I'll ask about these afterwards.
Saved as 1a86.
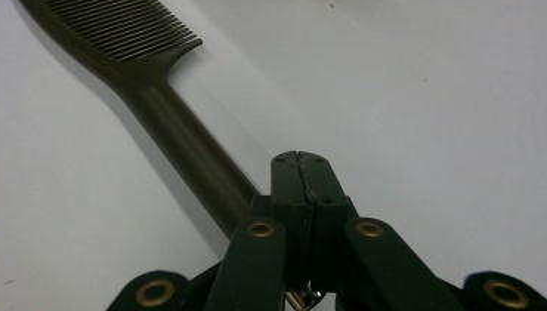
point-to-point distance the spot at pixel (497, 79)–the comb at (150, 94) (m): 0.18
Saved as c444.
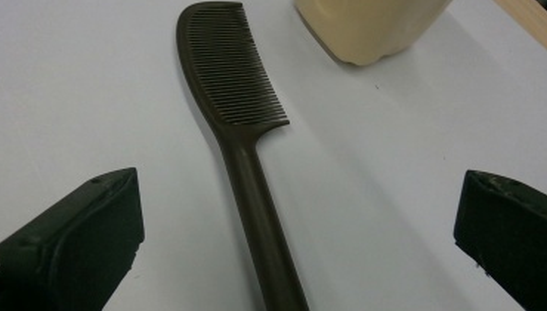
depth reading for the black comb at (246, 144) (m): 0.18
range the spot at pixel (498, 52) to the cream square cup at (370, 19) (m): 0.15
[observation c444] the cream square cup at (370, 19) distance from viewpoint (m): 0.18
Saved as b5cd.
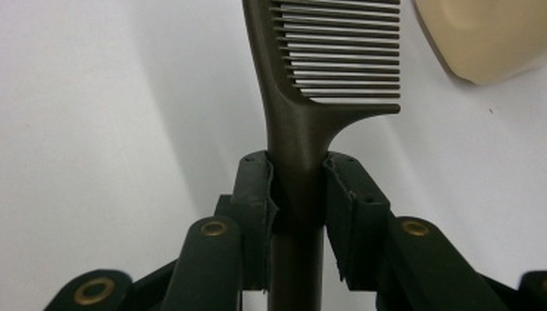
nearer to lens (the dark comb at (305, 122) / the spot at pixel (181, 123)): dark comb at (305, 122)
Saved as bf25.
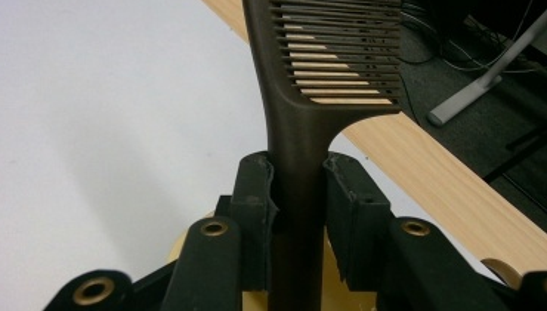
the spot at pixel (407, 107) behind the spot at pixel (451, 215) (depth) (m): 1.00
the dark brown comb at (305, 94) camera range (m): 0.10
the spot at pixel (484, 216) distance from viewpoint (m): 0.29
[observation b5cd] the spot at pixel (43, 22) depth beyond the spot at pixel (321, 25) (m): 0.09
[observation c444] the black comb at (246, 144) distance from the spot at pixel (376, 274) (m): 0.10
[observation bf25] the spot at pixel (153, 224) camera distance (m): 0.22
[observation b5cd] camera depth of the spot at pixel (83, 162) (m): 0.16
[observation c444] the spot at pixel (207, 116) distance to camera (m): 0.18
